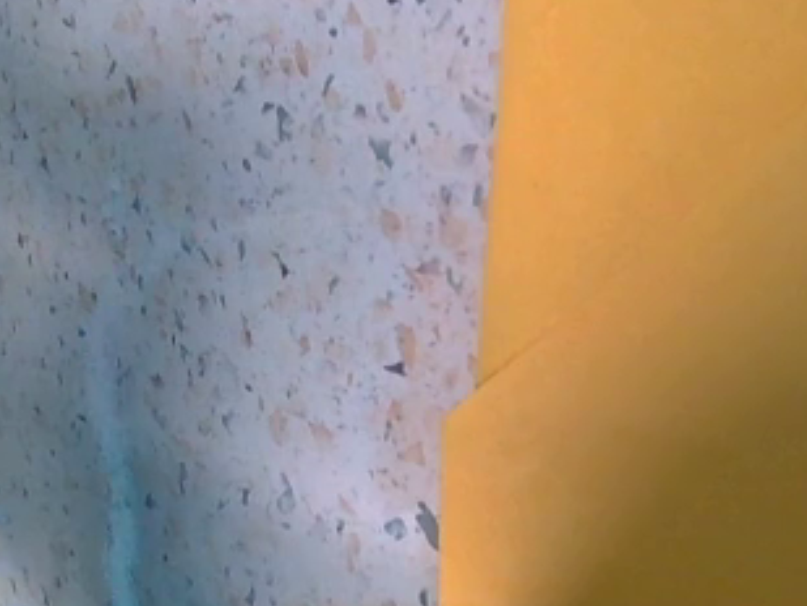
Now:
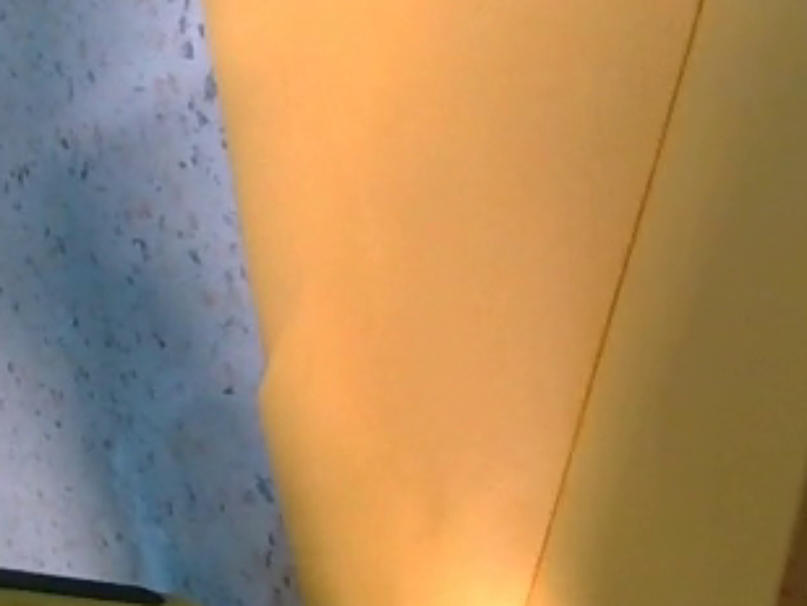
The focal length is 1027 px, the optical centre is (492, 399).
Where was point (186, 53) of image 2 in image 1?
out of view
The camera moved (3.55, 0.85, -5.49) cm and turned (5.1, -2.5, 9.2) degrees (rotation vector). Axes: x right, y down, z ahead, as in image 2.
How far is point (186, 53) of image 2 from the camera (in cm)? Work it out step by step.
Same point in image 1: out of view, so can't triangulate
Estimated depth ≈ 14.1 cm
